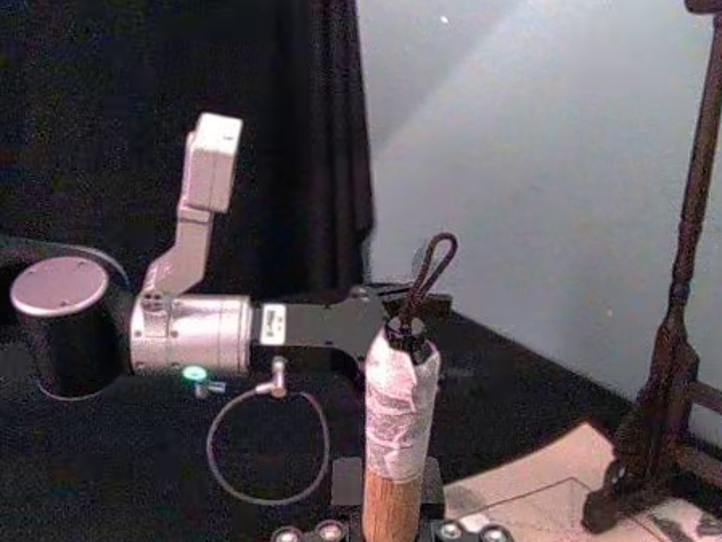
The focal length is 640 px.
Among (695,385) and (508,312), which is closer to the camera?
(695,385)

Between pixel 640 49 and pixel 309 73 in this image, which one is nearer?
pixel 640 49

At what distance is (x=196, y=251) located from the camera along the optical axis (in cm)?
37.7

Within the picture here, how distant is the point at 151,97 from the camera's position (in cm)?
88.5

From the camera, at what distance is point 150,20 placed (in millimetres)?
863

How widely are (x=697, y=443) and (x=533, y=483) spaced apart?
17.4 cm

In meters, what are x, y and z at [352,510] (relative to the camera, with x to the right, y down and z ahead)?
(-0.002, 0.054, 0.142)

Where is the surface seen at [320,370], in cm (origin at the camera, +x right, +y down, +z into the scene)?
(-2.8, 6.9, 43.5)

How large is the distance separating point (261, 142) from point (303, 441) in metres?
0.57

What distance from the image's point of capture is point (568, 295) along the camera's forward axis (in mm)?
669

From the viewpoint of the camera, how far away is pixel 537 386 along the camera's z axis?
0.64m

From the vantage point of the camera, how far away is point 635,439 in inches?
16.55

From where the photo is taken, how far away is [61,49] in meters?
0.82

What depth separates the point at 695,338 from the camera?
1.767 feet

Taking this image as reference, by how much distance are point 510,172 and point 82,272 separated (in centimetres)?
48.2

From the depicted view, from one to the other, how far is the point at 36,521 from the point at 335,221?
67.2 centimetres

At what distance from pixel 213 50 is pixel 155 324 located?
2.040 feet

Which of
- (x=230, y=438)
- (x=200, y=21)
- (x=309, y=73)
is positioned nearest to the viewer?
(x=230, y=438)

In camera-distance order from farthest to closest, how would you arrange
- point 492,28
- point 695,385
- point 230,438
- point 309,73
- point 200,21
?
point 309,73, point 200,21, point 492,28, point 230,438, point 695,385

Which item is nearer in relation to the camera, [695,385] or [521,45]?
[695,385]

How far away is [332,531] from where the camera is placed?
5.33 inches

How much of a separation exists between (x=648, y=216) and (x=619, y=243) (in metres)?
0.04

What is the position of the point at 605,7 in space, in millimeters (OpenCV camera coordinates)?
(221, -239, 572)
